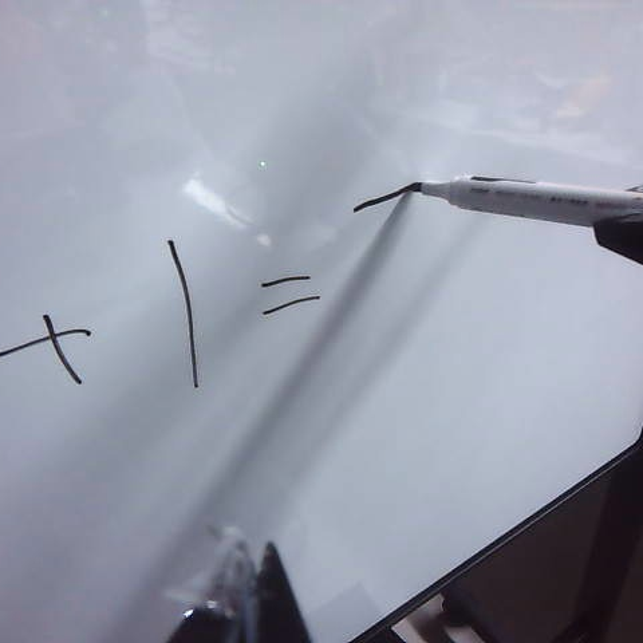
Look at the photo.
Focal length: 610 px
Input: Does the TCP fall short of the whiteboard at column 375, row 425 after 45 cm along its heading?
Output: no
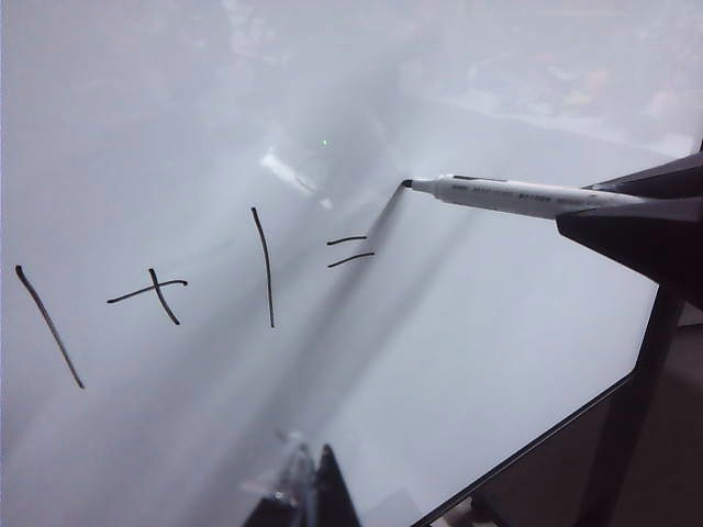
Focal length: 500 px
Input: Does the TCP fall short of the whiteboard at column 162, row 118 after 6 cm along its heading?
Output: yes
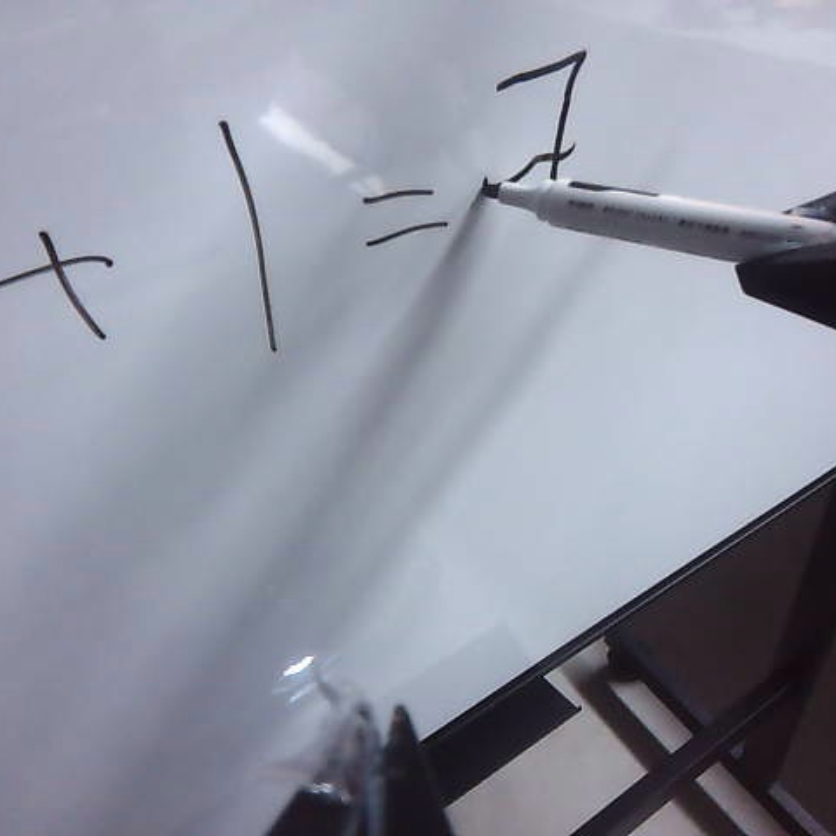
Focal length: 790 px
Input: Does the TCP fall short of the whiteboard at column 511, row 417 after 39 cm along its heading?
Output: no
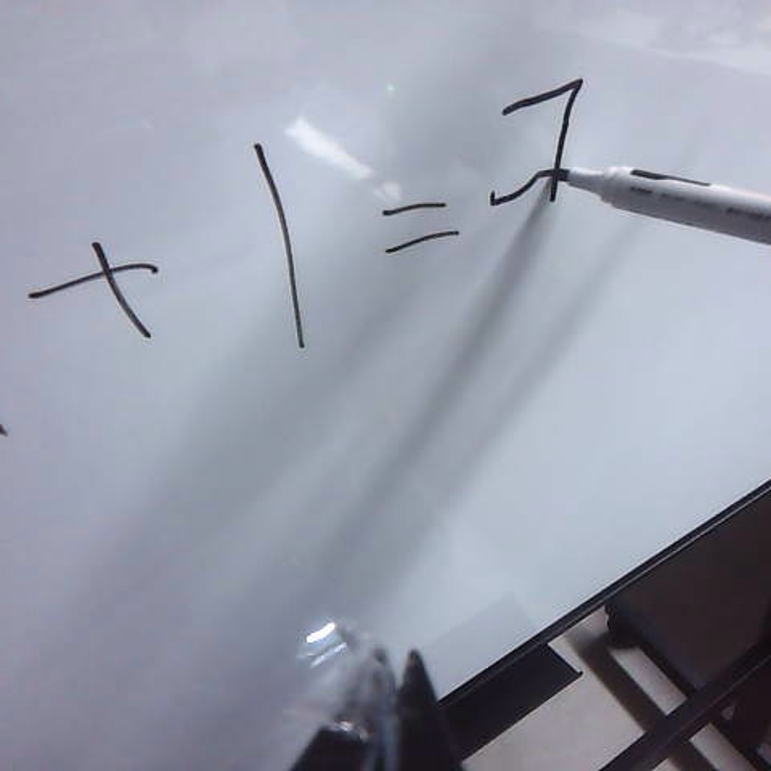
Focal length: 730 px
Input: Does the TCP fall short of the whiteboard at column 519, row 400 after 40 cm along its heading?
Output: no
